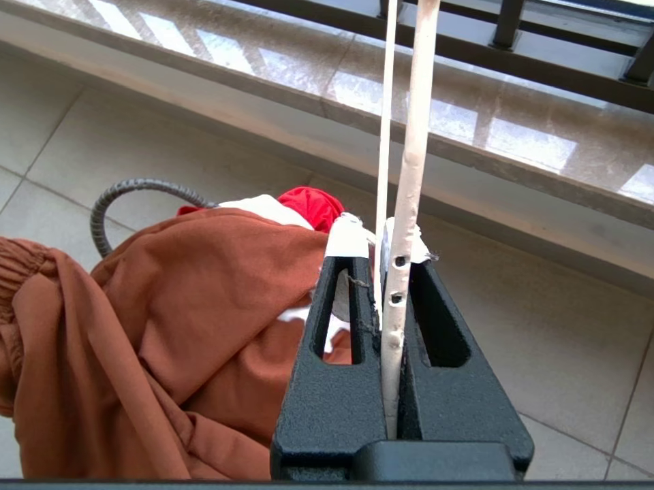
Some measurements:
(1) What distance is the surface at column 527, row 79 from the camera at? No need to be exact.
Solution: That's 17 in.
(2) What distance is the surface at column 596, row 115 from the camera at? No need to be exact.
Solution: That's 18 in.
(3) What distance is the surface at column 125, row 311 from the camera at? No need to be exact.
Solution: That's 14 in.
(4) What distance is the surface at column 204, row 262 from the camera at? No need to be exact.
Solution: That's 13 in.
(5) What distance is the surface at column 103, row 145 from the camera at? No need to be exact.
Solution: That's 37 in.
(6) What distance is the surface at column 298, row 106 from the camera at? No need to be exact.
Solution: That's 22 in.
